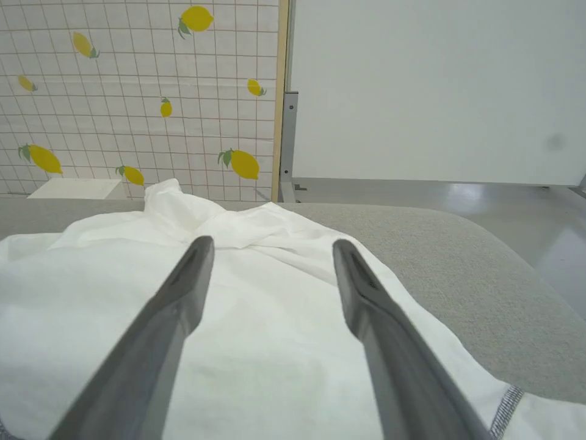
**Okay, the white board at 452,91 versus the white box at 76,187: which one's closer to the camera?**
the white box

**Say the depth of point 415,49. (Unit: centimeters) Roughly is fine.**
90 cm.

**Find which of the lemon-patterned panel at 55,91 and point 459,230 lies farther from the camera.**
It's the lemon-patterned panel at 55,91.

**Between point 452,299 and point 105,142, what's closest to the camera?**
I'd say point 452,299.

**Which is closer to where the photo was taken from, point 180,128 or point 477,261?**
Point 477,261 is nearer the lens.

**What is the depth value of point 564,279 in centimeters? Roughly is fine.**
The camera is 89 cm from point 564,279.

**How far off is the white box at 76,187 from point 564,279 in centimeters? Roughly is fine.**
141 cm or so.

